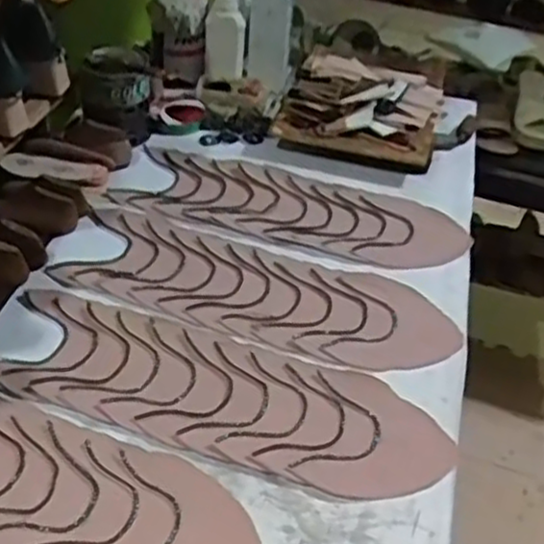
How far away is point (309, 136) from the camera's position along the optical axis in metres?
1.202

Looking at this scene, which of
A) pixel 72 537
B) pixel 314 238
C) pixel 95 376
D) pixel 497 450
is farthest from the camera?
pixel 497 450

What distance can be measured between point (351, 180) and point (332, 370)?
1.313 feet

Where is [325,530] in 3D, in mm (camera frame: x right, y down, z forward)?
(53, 258, 736)

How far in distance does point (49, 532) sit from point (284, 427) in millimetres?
267

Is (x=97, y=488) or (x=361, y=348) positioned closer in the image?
(x=97, y=488)

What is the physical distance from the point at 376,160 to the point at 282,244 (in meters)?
0.246

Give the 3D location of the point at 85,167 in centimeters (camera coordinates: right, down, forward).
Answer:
(-28.3, -15.7, 113.4)

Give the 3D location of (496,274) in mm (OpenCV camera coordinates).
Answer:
(546, 6, 1821)

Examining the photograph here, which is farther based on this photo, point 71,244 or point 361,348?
point 71,244

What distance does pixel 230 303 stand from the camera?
3.132ft

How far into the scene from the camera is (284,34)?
1.349m

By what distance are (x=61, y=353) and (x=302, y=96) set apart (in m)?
0.627

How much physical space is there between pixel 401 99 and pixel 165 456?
2.472 feet

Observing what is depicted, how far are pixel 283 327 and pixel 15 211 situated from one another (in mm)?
409

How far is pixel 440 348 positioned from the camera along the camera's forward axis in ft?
3.072

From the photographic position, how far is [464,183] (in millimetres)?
1257

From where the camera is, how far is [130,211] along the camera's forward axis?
109.6 cm

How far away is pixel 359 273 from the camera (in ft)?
3.368

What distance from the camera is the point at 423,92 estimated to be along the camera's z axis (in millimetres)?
1307

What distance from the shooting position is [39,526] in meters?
0.713

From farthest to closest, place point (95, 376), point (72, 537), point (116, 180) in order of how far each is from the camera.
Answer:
point (116, 180) → point (95, 376) → point (72, 537)

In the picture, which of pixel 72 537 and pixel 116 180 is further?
pixel 116 180
